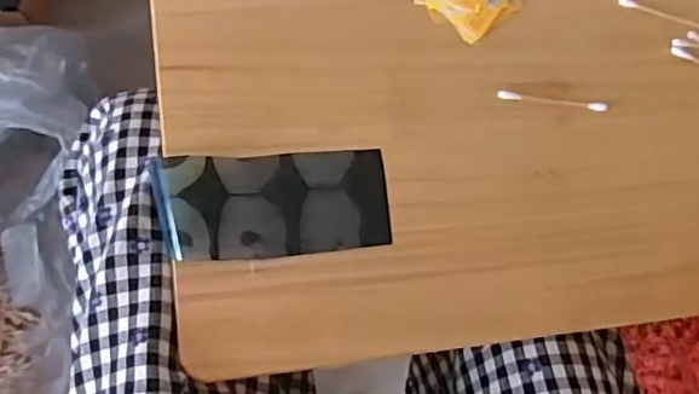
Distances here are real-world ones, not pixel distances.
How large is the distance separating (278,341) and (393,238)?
0.298 feet

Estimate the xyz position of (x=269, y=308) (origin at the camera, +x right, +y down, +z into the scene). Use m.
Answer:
(-0.047, 0.065, 0.411)

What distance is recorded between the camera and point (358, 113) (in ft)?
1.444

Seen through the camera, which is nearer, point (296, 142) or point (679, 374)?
point (296, 142)

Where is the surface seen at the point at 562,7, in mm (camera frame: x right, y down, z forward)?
(142, -126, 469)

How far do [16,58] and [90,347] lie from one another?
452 millimetres

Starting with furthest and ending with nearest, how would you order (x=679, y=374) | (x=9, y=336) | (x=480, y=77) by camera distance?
(x=679, y=374) > (x=9, y=336) > (x=480, y=77)

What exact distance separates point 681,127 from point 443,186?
0.168m

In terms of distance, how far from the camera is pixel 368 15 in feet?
1.485

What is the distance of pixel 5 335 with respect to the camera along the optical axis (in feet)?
2.649

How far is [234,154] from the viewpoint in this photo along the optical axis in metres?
0.422

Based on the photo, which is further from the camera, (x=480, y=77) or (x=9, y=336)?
(x=9, y=336)

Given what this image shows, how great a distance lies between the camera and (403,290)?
1.398 feet

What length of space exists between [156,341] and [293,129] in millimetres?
147

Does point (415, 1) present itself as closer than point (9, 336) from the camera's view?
Yes

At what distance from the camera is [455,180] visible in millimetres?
440

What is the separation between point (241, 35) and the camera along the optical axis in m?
0.439

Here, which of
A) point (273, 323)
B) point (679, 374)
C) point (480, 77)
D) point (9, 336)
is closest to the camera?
point (273, 323)

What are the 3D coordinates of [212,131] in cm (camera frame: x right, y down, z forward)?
(-8.2, -3.9, 42.3)

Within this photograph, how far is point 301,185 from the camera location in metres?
0.425

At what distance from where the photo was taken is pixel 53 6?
3.205 ft

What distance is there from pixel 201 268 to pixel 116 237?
6.0 centimetres

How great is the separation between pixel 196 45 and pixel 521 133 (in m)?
0.211
